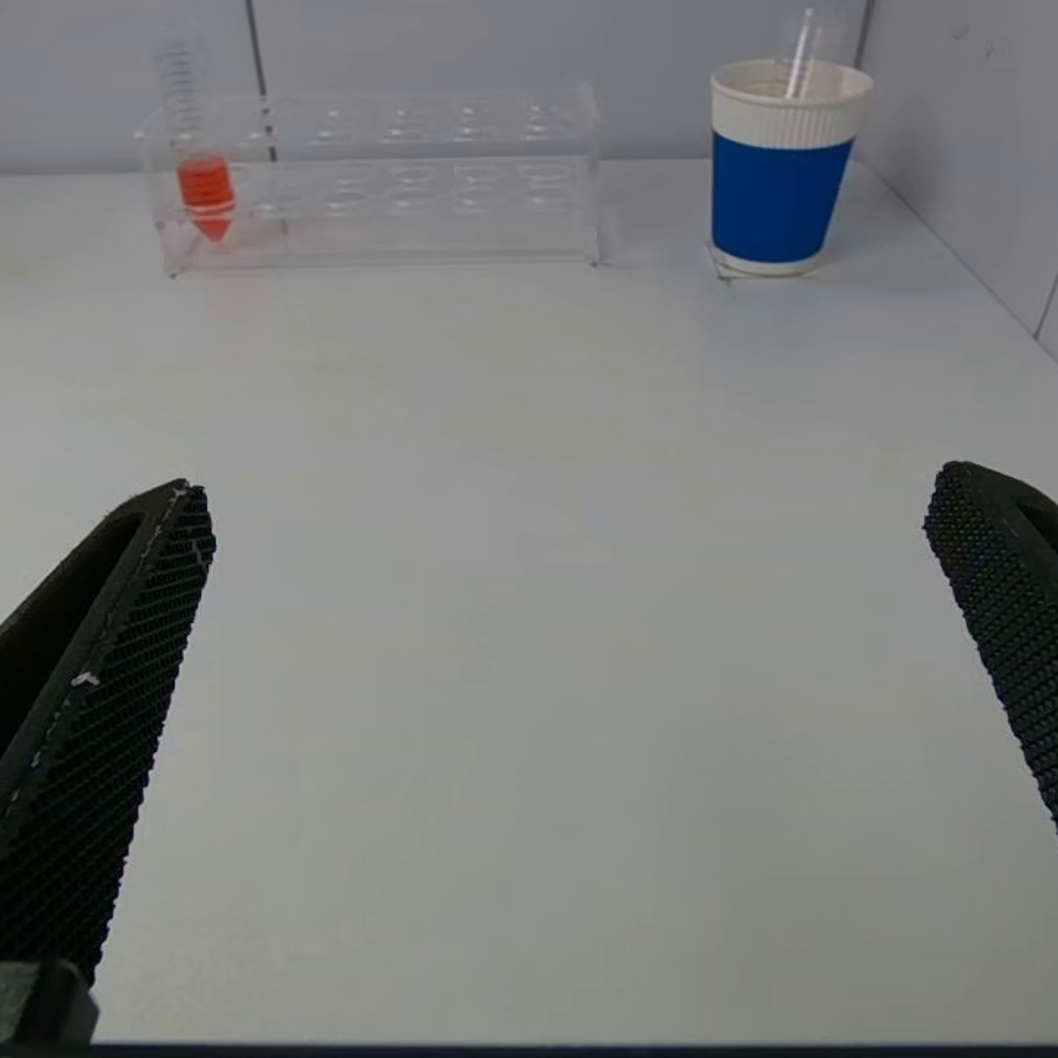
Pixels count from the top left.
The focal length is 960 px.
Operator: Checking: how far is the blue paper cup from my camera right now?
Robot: That's 45.0 centimetres.
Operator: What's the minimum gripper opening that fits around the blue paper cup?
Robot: Around 6.3 centimetres across.
